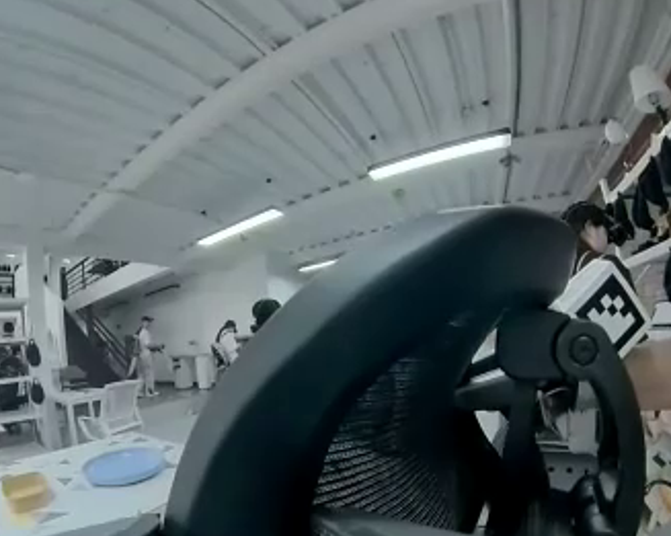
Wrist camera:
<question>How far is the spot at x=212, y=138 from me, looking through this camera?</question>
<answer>99.7 in, roughly.</answer>
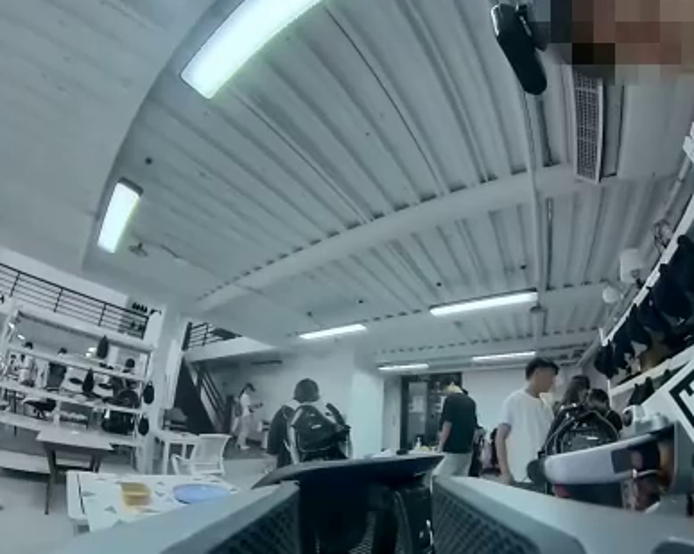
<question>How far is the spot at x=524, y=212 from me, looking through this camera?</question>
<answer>82.4 in, roughly.</answer>
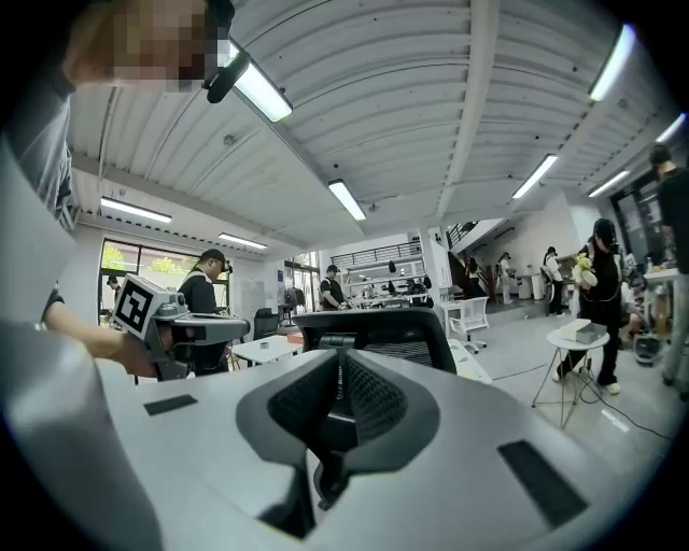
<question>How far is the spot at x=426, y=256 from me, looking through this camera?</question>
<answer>142.9 in, roughly.</answer>
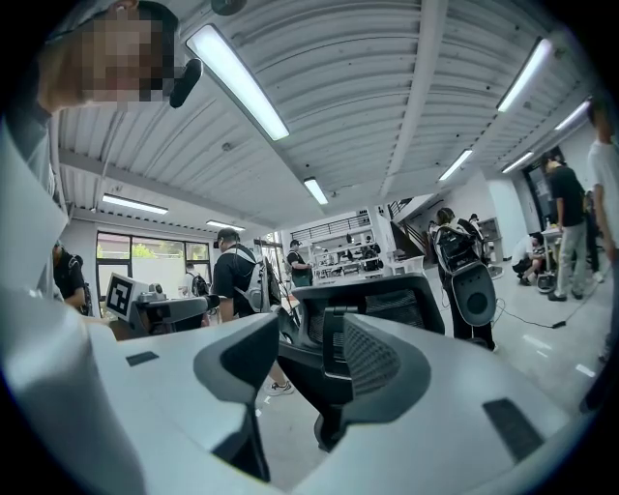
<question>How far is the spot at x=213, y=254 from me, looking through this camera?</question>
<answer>186.5 in, roughly.</answer>
